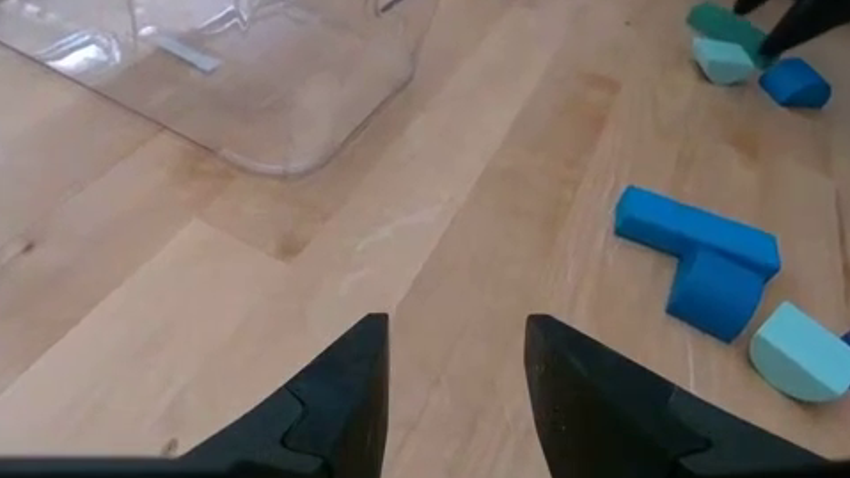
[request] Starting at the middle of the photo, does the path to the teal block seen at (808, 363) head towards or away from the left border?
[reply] Away from.
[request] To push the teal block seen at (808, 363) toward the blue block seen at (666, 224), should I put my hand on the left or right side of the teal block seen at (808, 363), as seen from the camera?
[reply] Right.
